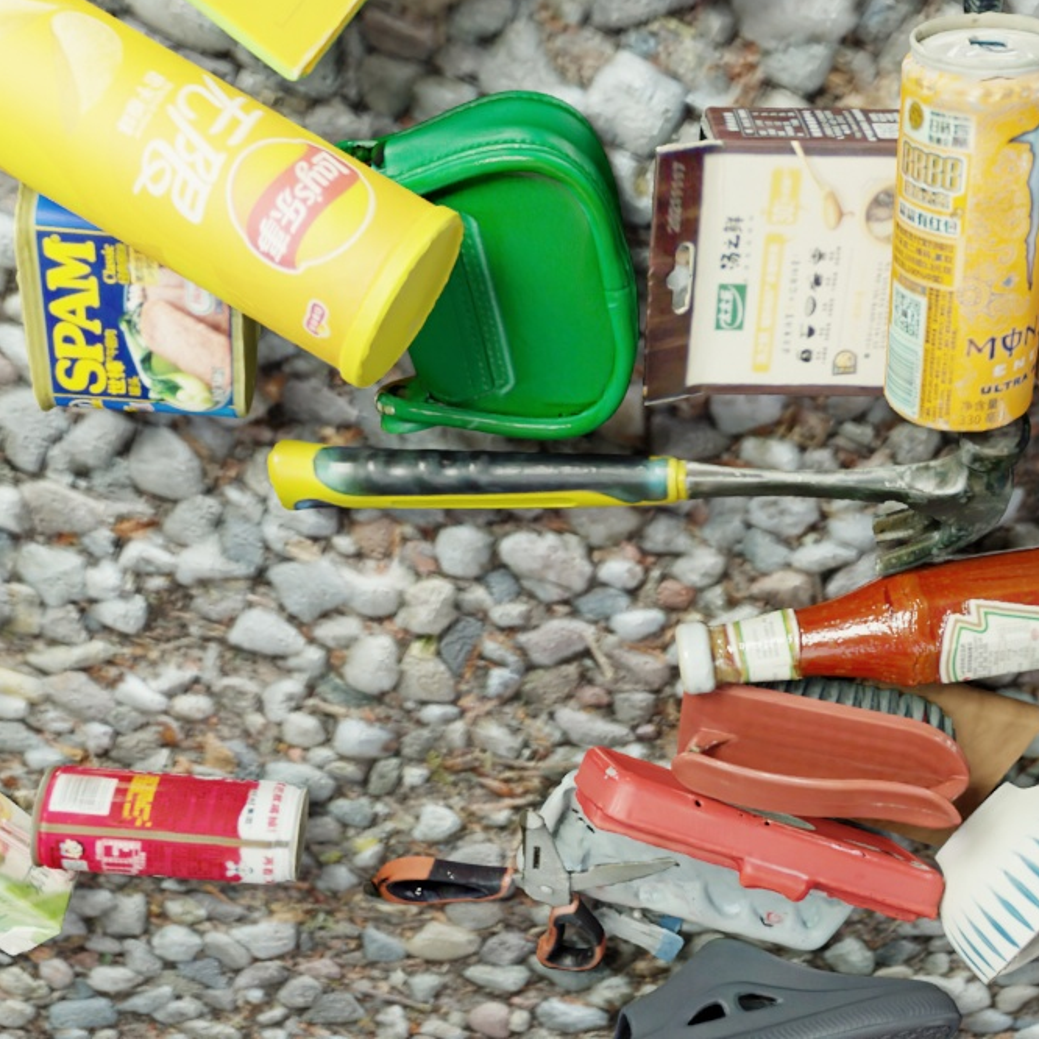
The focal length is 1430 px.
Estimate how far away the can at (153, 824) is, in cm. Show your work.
Opposite edges: (34, 815), (301, 835)
Physical size: about 14.1 cm
Apparent size = sqrt((301 - 34)^2 + (835 - 815)^2) = 268 px
Depth = focal length * physical size / apparent size = 1430 * 14.1 / 268 = 75.2 cm
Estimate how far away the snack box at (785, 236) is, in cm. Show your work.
Opposite edges: (770, 107), (770, 392)
Physical size: about 11.6 cm
Apparent size = 392 - 107 = 285 px
Depth = focal length * physical size / apparent size = 1430 * 11.6 / 285 = 58.2 cm
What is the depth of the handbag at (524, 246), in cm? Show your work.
Opposite edges: (511, 90), (511, 437)
Physical size: about 14.0 cm
Apparent size = 437 - 90 = 347 px
Depth = focal length * physical size / apparent size = 1430 * 14.0 / 347 = 57.7 cm
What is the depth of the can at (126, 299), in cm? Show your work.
Opposite edges: (24, 326), (257, 326)
Physical size: about 9.4 cm
Apparent size = 257 - 24 = 233 px
Depth = focal length * physical size / apparent size = 1430 * 9.4 / 233 = 57.7 cm
